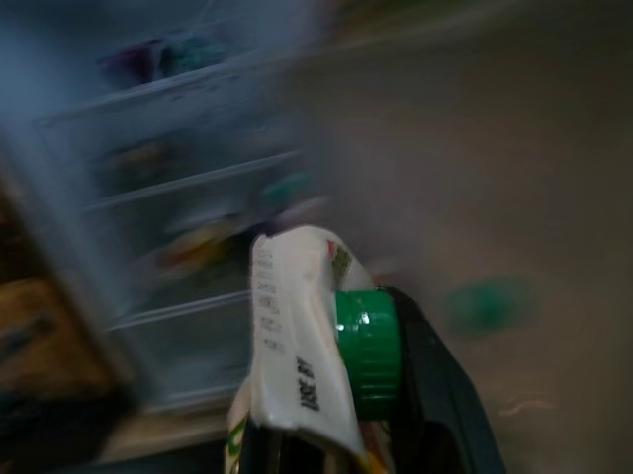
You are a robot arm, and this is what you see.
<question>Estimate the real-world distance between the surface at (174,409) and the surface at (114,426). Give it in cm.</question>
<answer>14.9</answer>
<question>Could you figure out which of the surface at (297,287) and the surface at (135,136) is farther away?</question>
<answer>surface at (135,136)</answer>
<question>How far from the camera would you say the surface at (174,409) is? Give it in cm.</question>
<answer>91.6</answer>
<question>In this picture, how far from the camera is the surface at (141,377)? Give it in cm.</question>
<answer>89.9</answer>
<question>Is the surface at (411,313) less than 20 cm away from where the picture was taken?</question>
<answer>yep</answer>
